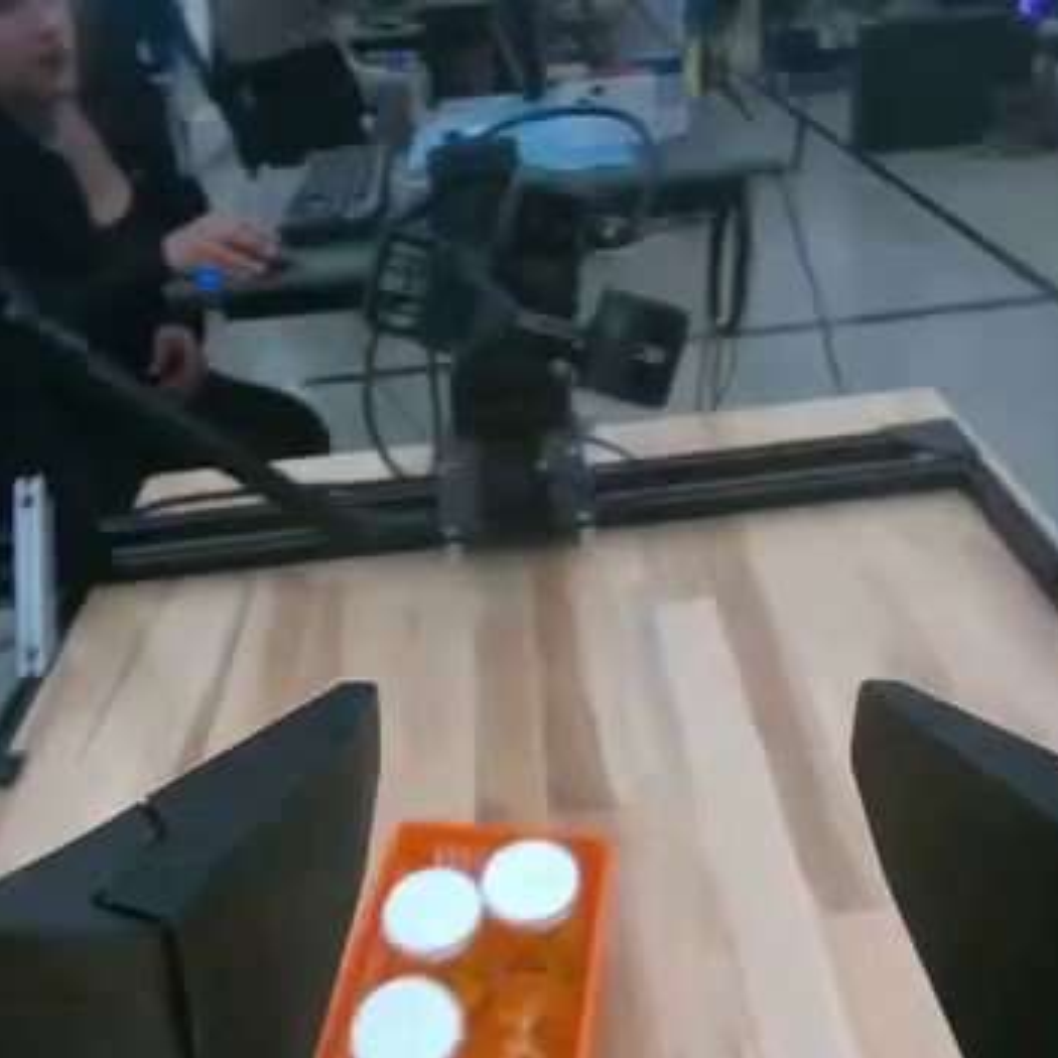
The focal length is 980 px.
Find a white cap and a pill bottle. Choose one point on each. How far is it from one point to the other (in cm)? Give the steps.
White cap: pixel (406, 1032), depth ≈ 39.9 cm
Pill bottle: pixel (533, 881), depth ≈ 45.1 cm
Difference in the image plane ≈ 6.9 cm
Depth difference = 45.1 - 39.9 = 5.2 cm
Distance = √(difference in the image plane² + depth difference²) = √(6.9² + 5.2²) = 8.6 cm
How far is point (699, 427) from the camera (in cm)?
91.5
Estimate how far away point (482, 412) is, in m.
0.741
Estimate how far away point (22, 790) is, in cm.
62.8
